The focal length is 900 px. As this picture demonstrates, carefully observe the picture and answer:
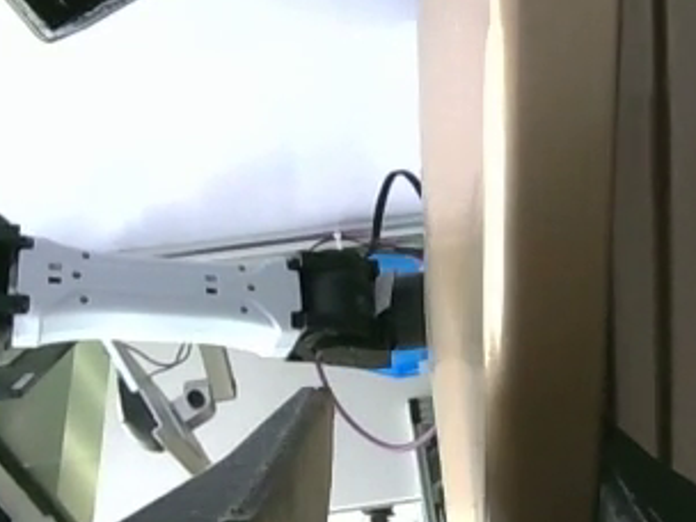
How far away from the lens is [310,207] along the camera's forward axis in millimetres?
1099

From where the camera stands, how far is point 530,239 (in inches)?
3.87

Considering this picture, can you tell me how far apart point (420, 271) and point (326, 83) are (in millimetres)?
309

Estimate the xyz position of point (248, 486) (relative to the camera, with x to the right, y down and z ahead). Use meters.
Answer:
(-0.011, 0.025, 0.100)

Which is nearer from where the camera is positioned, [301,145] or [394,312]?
[394,312]

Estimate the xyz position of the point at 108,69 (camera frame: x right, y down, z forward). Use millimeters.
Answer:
(-232, -187, 917)

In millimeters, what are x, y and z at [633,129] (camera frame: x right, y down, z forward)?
(37, -17, 112)

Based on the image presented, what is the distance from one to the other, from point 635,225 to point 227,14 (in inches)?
31.67

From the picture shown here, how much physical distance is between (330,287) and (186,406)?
19.63 inches

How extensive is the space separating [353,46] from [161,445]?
492 millimetres

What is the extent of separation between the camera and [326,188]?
107.5 centimetres

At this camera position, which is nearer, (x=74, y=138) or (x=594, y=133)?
(x=594, y=133)

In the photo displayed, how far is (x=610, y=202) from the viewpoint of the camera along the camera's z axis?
0.318 ft

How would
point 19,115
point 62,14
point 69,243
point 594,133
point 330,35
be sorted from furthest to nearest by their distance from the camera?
point 69,243 → point 19,115 → point 330,35 → point 62,14 → point 594,133

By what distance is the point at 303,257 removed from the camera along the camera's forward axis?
2.279ft

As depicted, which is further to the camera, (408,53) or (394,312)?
(408,53)

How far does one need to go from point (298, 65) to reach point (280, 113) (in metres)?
0.07

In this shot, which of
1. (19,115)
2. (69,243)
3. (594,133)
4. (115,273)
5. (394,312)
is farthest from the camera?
(69,243)

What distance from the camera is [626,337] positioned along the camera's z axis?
119mm

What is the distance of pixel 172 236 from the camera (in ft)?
3.71

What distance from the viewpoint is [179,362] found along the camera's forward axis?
107.1 cm

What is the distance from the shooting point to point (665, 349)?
12.1 centimetres

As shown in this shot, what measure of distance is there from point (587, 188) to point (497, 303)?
17mm
